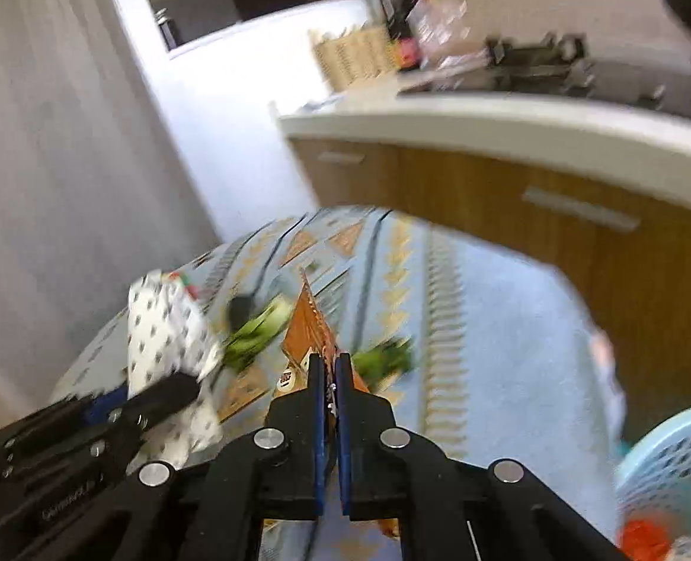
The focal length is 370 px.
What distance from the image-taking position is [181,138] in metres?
0.693

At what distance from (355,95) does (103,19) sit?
82.4cm

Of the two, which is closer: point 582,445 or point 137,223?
point 582,445

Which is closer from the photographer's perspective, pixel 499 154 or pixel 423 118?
pixel 499 154

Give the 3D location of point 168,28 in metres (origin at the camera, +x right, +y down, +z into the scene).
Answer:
(-0.412, -0.599, 0.634)

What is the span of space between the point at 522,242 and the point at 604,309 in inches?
5.57

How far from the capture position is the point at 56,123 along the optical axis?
73.6 cm

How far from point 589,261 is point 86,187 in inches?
47.22

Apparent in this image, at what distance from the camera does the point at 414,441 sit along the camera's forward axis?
78 mm

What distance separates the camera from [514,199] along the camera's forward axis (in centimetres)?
41.0

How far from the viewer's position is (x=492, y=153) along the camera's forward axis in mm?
391

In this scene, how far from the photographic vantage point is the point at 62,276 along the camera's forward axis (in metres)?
0.895

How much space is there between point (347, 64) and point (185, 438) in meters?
0.845

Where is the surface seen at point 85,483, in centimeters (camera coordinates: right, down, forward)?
(-8.5, 6.8, 8.4)

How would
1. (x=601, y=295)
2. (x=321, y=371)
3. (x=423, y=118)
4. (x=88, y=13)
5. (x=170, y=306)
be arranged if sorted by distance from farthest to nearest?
(x=88, y=13) > (x=423, y=118) > (x=601, y=295) > (x=170, y=306) > (x=321, y=371)

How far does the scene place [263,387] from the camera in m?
0.294

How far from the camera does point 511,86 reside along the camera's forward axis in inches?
16.42

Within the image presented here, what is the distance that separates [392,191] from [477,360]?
438mm

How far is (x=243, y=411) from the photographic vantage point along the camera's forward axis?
0.278 meters

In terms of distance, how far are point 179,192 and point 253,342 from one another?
2.905ft

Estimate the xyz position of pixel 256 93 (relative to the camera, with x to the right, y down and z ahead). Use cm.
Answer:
(-20.3, -43.3, 74.8)

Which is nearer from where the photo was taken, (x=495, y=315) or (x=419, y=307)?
(x=495, y=315)

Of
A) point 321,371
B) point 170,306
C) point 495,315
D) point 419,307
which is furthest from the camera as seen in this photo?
point 419,307
